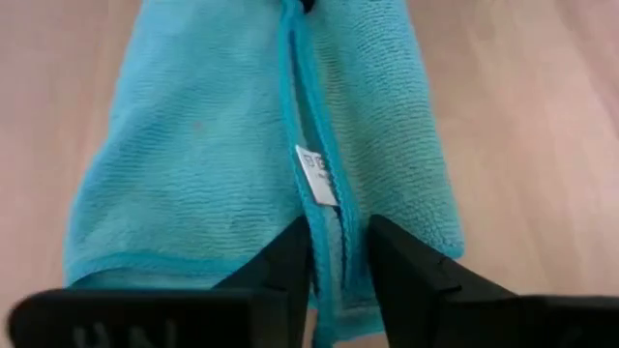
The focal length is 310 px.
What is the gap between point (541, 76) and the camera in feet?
0.481

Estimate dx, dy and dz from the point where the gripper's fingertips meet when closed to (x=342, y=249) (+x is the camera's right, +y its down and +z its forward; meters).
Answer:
(0.000, 0.004, -0.009)

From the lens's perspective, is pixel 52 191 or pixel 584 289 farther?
pixel 52 191

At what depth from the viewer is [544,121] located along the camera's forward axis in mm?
139

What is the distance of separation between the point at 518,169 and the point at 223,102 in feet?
0.422

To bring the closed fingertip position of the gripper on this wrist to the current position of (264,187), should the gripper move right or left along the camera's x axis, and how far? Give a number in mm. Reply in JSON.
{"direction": "left", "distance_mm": 28}

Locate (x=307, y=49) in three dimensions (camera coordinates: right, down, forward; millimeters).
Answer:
(-2, -54, 133)

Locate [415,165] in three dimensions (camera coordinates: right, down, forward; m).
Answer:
(0.035, -0.004, 0.105)

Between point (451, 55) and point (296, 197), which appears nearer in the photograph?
point (296, 197)

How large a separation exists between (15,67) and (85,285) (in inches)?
5.55

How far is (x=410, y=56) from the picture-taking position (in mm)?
119

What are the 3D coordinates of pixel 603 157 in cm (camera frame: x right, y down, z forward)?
(12.4, -0.8, 13.2)

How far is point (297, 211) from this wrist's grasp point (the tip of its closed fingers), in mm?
17

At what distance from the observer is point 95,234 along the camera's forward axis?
0.112 m

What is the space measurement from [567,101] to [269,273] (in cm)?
15.7

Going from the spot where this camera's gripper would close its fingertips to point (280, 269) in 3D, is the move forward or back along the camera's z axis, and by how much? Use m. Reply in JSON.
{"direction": "back", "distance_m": 0.043}

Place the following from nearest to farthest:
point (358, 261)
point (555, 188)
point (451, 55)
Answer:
point (358, 261) → point (555, 188) → point (451, 55)

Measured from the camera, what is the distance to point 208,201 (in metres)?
0.116

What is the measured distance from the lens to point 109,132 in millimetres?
124

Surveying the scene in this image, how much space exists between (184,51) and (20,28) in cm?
12.4

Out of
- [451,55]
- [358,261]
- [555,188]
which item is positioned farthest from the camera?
[451,55]

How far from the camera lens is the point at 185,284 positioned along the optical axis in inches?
4.38

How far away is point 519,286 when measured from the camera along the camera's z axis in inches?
4.65

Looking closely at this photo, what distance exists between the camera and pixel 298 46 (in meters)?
0.131

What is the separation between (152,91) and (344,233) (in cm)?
9.7

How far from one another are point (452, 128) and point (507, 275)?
65 mm

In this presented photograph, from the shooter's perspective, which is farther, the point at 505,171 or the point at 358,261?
the point at 505,171
